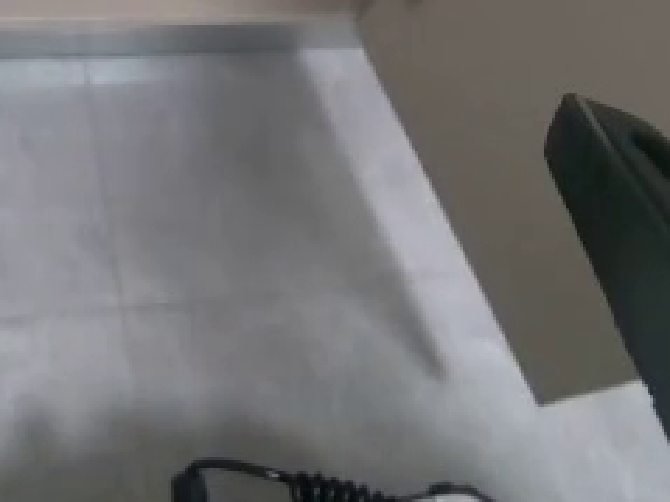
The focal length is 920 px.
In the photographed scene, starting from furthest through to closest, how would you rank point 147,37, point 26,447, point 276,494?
1. point 147,37
2. point 26,447
3. point 276,494

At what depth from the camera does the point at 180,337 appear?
84.2cm

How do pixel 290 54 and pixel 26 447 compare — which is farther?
pixel 290 54

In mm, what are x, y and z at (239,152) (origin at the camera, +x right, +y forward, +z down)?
(-98, 925, -100)

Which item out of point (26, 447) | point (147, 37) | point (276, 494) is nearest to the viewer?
point (276, 494)

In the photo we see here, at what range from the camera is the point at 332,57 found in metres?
1.014

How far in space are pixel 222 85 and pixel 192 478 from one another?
0.456 m

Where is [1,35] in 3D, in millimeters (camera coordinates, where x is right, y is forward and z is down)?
(-307, 798, -199)

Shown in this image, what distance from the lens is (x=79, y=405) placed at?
2.572 feet

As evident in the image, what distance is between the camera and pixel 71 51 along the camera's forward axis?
85.9 cm

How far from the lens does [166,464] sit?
0.803 metres

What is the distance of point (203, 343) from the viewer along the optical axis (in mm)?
850

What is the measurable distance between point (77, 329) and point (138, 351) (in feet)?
0.195

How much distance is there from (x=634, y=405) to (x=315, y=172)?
1.339 feet

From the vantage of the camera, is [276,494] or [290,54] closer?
[276,494]

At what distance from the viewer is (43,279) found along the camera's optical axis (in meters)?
0.800

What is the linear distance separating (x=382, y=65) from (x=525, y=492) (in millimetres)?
430

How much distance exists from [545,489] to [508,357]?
0.420ft

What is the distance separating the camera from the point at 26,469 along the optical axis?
0.749 m

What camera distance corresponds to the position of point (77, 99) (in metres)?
0.862

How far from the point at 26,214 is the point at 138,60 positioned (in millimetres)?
205

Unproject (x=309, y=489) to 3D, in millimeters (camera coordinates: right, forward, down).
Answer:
(-20, 622, 154)

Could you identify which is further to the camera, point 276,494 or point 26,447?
point 26,447
